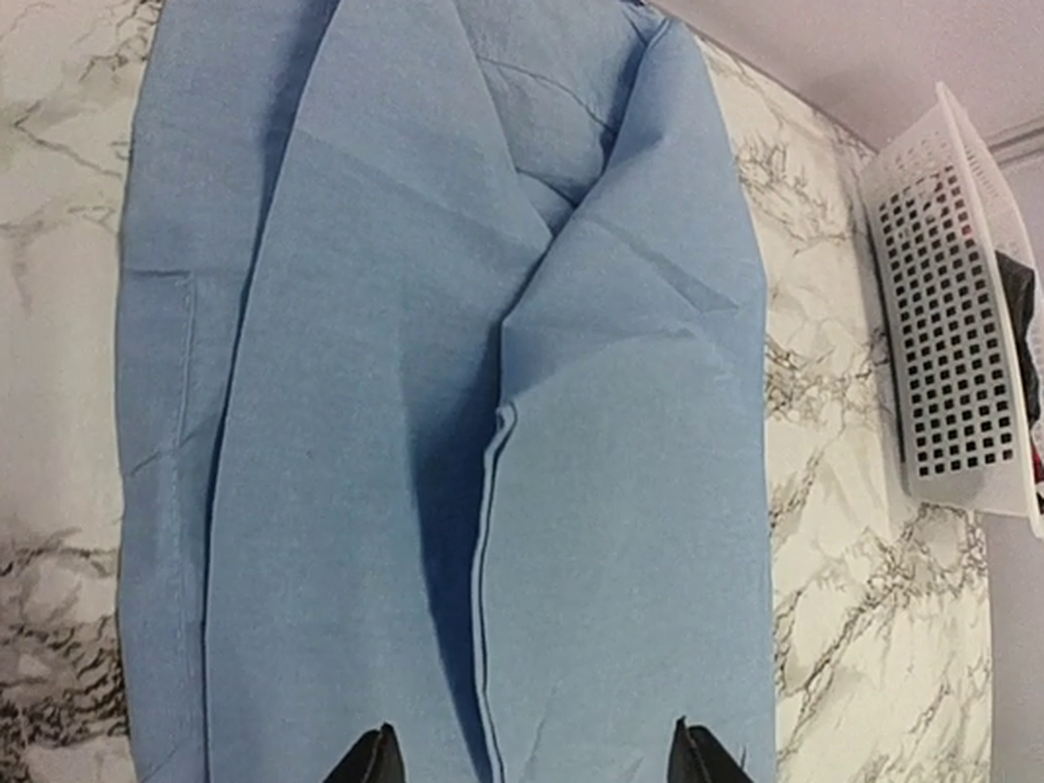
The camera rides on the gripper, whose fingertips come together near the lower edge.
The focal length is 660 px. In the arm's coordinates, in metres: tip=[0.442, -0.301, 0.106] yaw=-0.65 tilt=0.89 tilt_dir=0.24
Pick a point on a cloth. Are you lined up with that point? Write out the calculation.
Cloth: pixel (433, 207)
Spot straight below the gripper: (337, 679)
Error right in the picture ≈ 0.020 m
Error up in the picture ≈ 0.137 m
Picture right, in the arm's axes = (cos(yaw), sin(yaw)) = (cos(-0.65), sin(-0.65)) = (0.796, -0.605)
Picture up, in the arm's axes = (-sin(yaw), cos(yaw)) = (0.605, 0.796)
Move = error right × picture right + error up × picture up = 0.020 × (0.796, -0.605) + 0.137 × (0.605, 0.796) = (0.099, 0.097) m
Target = tip + move = (0.442, -0.301) + (0.099, 0.097) = (0.541, -0.204) m
Distance to move = √(0.099² + 0.097²) = 0.139 m
Lined up (within 0.02 m)? 0.139 ≥ 0.02, so no
